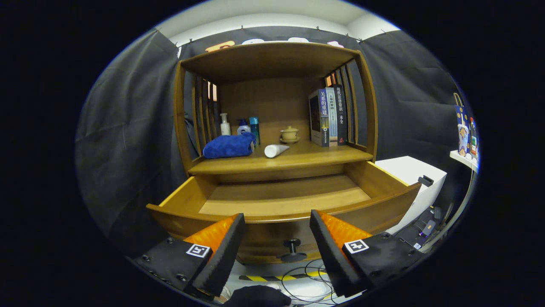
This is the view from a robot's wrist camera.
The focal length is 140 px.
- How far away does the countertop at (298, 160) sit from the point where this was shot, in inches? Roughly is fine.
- 16 inches
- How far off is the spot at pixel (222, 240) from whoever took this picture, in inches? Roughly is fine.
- 3 inches
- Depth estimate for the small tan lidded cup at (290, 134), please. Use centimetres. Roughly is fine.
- 62 centimetres
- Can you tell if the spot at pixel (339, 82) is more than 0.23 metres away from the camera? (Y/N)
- Y
